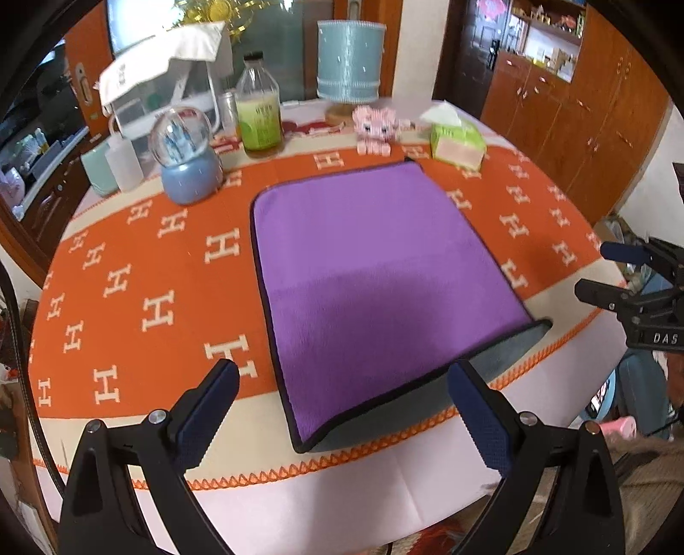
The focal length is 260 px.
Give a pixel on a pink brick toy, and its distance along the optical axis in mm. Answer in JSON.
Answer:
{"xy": [375, 130], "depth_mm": 390}

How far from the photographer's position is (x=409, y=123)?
510 mm

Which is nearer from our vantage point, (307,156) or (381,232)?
(381,232)

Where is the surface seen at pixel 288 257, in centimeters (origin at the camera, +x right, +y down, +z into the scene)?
(-5.7, -3.6, 29.0)

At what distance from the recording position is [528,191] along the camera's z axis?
41.3 centimetres

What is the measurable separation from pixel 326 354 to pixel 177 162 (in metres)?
0.331

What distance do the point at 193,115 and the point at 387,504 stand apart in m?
0.506

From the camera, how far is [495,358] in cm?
22.0

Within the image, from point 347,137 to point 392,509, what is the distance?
1.879 feet

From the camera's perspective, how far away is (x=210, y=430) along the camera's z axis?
8.0 cm

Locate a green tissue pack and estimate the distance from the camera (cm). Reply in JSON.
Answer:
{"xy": [455, 138], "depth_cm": 38.4}

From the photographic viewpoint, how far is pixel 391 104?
60.9 centimetres

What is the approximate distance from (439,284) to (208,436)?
0.264 meters

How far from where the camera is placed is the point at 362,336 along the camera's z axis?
245 mm

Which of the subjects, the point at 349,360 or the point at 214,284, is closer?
the point at 349,360

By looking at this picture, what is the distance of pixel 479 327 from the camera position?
0.252 metres

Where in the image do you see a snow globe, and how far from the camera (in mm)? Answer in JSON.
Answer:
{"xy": [186, 157], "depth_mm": 293}

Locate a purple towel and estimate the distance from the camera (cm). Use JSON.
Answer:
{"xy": [375, 273], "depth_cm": 28.3}

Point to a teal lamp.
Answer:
(349, 59)

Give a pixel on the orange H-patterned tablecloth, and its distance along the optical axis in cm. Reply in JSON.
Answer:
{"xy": [141, 299], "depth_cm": 25.8}

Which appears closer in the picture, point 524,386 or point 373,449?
point 373,449

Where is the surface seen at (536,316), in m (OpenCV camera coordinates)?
(0.248, 0.035, 0.263)

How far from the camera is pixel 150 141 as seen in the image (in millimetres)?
249
